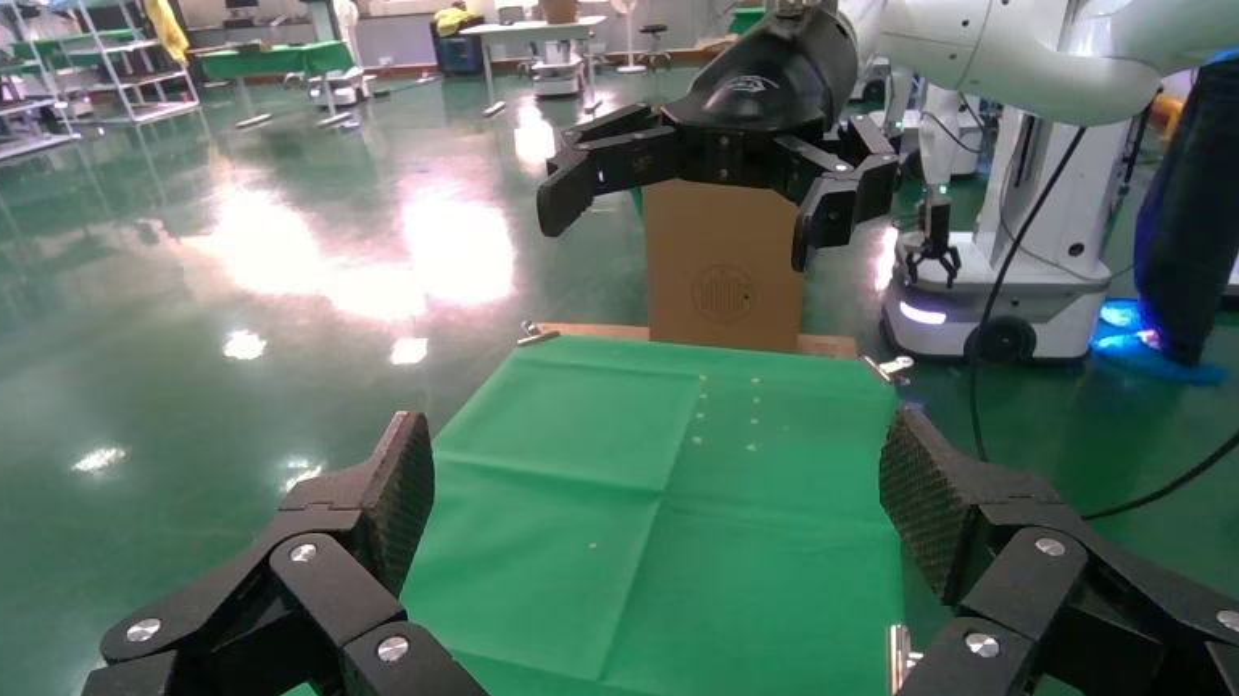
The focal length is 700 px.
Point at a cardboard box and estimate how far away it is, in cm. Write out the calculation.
Location: (725, 285)
Edge pixels: (648, 259), (794, 271)
Size in the image = sqrt((794 - 648)^2 + (271 - 259)^2) = 146 px
Physical size: about 39.7 cm
Distance from the camera = focal length * physical size / size in the image = 700 * 39.7 / 146 = 190.3 cm
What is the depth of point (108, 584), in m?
1.907
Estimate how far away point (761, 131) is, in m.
0.329
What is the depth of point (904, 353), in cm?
255.5
